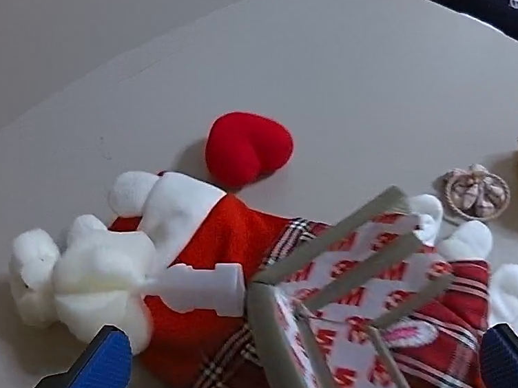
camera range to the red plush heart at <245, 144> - 21.5 cm
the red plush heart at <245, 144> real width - 4.6 cm
